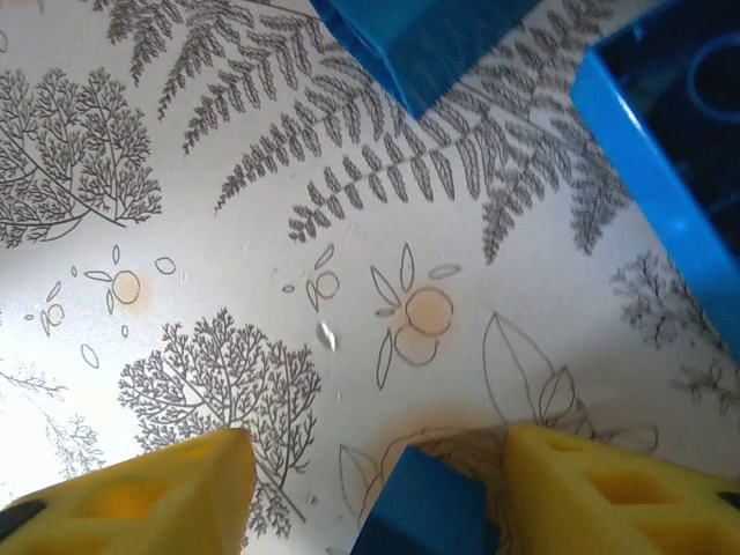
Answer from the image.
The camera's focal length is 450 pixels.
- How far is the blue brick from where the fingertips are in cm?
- 1.9cm
